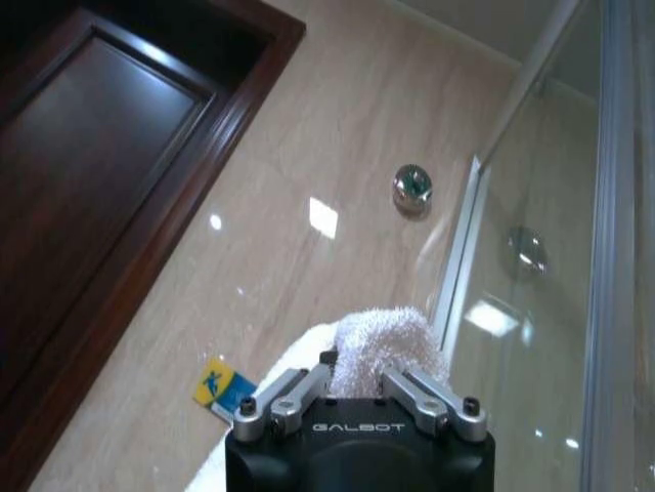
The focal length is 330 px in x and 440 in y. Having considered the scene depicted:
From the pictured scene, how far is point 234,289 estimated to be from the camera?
2.047 ft

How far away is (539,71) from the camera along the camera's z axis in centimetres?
56.4

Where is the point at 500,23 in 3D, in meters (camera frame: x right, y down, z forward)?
(0.443, -0.439, 0.858)

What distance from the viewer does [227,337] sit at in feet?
1.931

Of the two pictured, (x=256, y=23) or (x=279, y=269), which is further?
(x=256, y=23)

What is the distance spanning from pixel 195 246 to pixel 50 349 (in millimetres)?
327

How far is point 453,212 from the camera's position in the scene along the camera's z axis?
72.8 centimetres

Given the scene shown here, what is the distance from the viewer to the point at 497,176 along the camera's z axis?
2.307ft

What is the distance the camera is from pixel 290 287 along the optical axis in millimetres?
633

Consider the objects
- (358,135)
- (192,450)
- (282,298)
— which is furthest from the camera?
(358,135)

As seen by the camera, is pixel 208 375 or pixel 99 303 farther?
pixel 99 303

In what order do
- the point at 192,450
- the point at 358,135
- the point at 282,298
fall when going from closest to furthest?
the point at 192,450, the point at 282,298, the point at 358,135

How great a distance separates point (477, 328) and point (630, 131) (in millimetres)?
362

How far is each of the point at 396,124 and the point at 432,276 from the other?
0.304 m

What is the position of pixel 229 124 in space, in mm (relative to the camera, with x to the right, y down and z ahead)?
(-227, -211, 750)

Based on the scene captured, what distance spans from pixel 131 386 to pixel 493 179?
0.752 meters

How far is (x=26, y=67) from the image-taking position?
2.959 ft

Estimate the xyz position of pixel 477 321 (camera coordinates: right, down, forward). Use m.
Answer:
(0.271, 0.100, 0.610)

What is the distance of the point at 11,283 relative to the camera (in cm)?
69.4

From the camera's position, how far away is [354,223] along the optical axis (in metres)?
0.698

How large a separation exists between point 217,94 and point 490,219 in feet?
2.409

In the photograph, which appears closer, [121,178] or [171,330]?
[171,330]

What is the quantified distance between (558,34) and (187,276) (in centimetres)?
70.3
